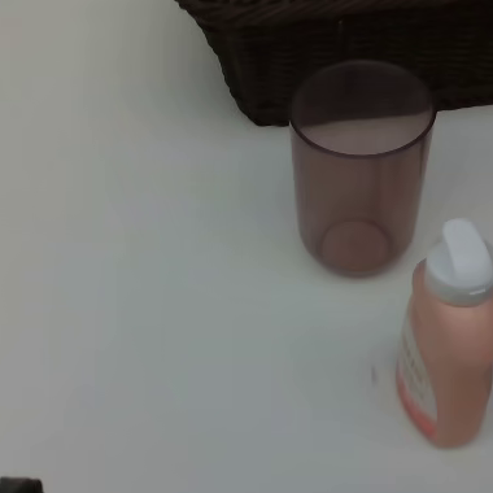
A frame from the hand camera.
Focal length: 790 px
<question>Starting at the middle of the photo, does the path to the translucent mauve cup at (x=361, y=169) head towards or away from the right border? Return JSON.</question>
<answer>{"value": "towards"}</answer>
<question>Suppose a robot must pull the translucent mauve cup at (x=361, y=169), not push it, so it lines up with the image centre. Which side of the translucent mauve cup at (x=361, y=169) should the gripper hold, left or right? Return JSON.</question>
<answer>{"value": "left"}</answer>
